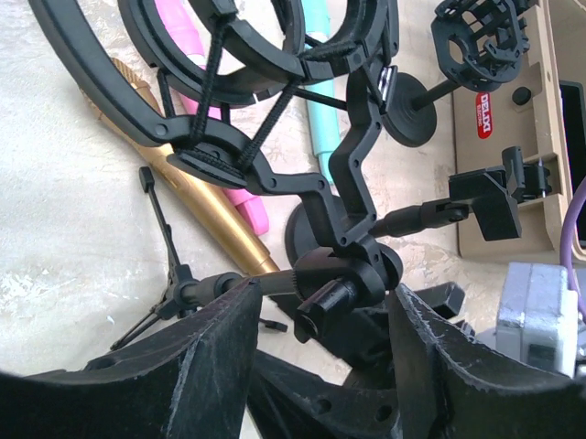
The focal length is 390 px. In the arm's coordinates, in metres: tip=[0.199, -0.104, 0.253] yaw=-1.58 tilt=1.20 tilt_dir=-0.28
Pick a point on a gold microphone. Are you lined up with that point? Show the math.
Gold microphone: pixel (201, 196)
Where the gripper would land if it went straight down: (174, 311)
Gap right in the picture ≈ 0.005 m
Gap up in the picture ≈ 0.097 m
Picture right, in the arm's axes = (cos(yaw), sin(yaw)) = (cos(-1.58), sin(-1.58)) = (-0.009, -1.000)
Picture up, in the arm's axes = (-sin(yaw), cos(yaw)) = (1.000, -0.009)
Move = gap right * picture right + gap up * picture up = 0.005 * (-0.009, -1.000) + 0.097 * (1.000, -0.009) = (0.097, -0.006) m
Target = tip + move = (0.199, -0.104) + (0.097, -0.006) = (0.296, -0.110) m
Distance to move = sqrt(0.097^2 + (-0.006)^2) = 0.097 m
Lined up (within 0.02 m)? 0.097 >= 0.02, so no
